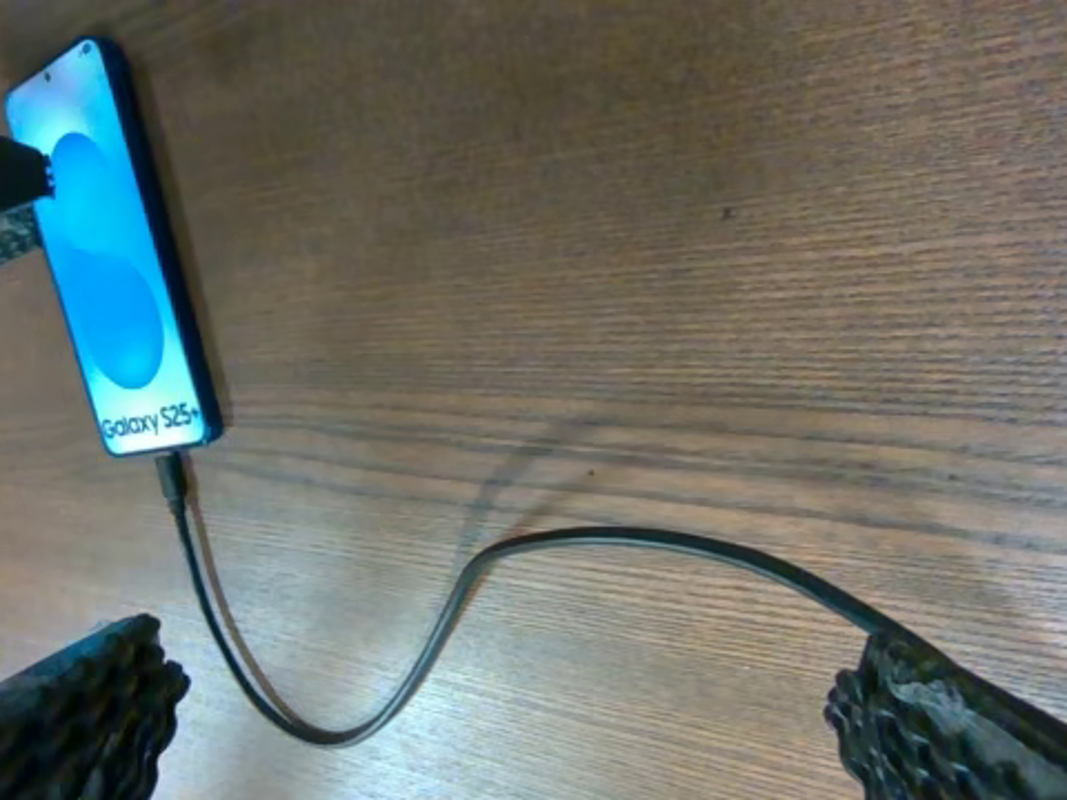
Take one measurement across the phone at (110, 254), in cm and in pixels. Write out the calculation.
Physical size ≈ 15.8 cm
Edges: (58, 59), (162, 447)
Size in pixels = √((162 - 58)² + (447 - 59)²) = 402 px
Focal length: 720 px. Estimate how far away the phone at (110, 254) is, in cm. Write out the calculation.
Depth = focal length · physical size / size in pixels = 720 · 15.8 / 402 = 28.3 cm
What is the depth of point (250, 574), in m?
0.30
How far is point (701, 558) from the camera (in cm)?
20.1
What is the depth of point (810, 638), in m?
0.19
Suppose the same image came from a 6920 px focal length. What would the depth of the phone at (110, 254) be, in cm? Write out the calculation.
Depth = focal length · physical size / size in pixels = 6920 · 15.8 / 402 = 272.0 cm
